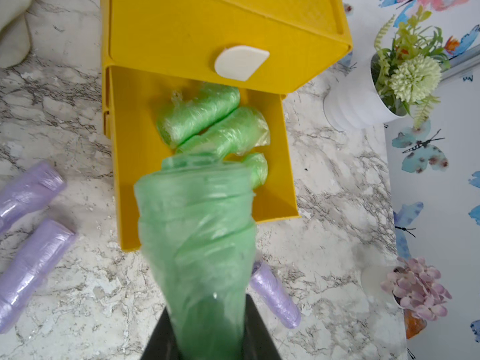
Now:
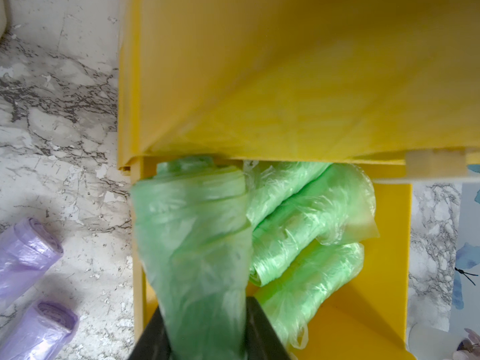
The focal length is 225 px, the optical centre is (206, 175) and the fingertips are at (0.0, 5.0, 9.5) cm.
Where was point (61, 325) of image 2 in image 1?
[68, 230]
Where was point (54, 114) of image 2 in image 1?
[60, 101]
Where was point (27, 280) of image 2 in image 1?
[45, 196]
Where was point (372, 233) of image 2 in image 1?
[264, 141]
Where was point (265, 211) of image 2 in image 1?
[193, 128]
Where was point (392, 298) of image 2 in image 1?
[285, 186]
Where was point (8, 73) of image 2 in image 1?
[30, 76]
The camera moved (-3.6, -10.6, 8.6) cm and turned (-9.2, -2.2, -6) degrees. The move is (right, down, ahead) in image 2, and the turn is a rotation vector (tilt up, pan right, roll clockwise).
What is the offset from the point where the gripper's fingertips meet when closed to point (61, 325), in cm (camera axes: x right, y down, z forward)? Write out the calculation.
Same point in image 1: (68, 230)
Lens distortion: small
With the camera's turn undone = (68, 230) rotated by (9.2, 2.2, 6) degrees = (79, 179)
Parallax in y = 179 - 325 = -146 px
Pixels from centre = 179 - 175 = 4 px
Depth = (focal length · move down - pixels from centre · move ahead) / parallax = (225 · (-10.6) - 4 · 8.6) / (-146) = (-2385 - 34.4) / (-146) = -2419.4 / (-146) = 16.6 cm
Right of the camera ≈ -10.7 cm
Down from the camera ≈ 10.4 cm
Offset = (right, down, depth) - fingertips = (-10.7, 10.4, 16.6) - (0.0, 5.0, 9.5) = (-10.7, 5.4, 7.1) cm
Between the fingers? no
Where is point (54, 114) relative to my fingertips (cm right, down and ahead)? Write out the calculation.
Same point in image 1: (60, 101)
Lens distortion: small
With the camera's turn undone = (60, 101) rotated by (9.2, 2.2, 6) degrees = (73, 45)
Parallax in y = 45 - 114 = -69 px
Pixels from centre = 45 - 175 = -130 px
Depth = (focal length · move down - pixels from centre · move ahead) / parallax = (225 · (-10.6) - (-130) · 8.6) / (-69) = (-2385 - (-1118)) / (-69) = -1267 / (-69) = 18.4 cm
Right of the camera ≈ -12.5 cm
Down from the camera ≈ -4.6 cm
Offset = (right, down, depth) - fingertips = (-12.5, -4.6, 18.4) - (0.0, 5.0, 9.5) = (-12.5, -9.6, 8.9) cm
Between the fingers? no
